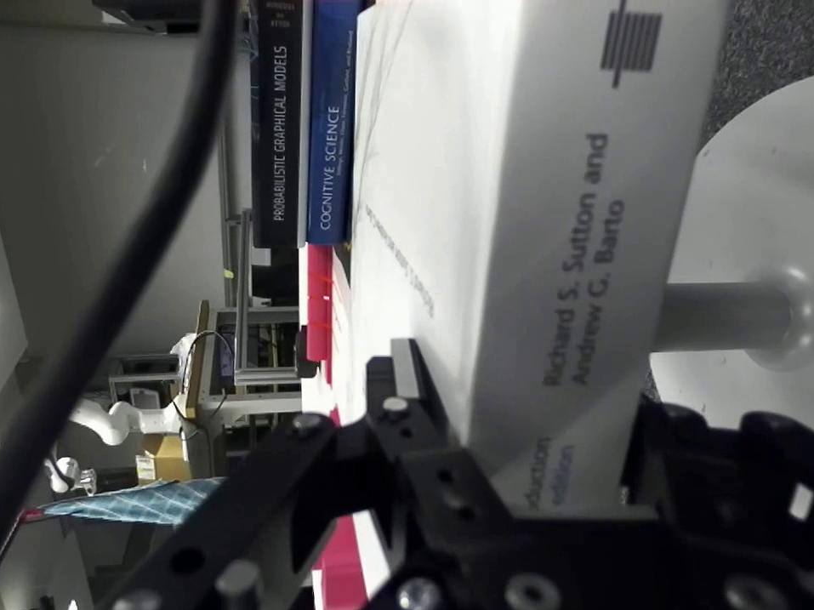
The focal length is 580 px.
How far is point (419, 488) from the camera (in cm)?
9.3
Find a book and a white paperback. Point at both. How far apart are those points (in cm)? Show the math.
Book: pixel (276, 60), depth ~ 45.4 cm
White paperback: pixel (533, 100), depth ~ 10.1 cm
Difference in the image plane ~ 18.6 cm
Depth difference = 45.4 - 10.1 = 35.3 cm
Total distance = sqrt(difference in the image plane**2 + depth difference**2) = sqrt(18.6**2 + 35.3**2) = 39.9 cm
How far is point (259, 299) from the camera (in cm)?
444.8
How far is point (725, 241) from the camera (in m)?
1.00
